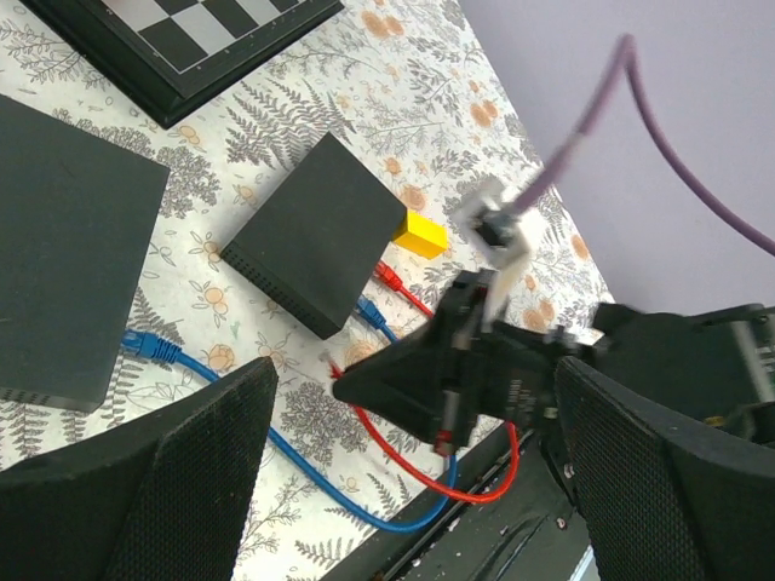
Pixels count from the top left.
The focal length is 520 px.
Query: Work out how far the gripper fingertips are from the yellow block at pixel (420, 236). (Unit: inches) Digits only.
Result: 13.6
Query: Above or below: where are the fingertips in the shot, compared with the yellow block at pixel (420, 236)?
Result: below
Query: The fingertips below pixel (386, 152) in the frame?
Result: yes
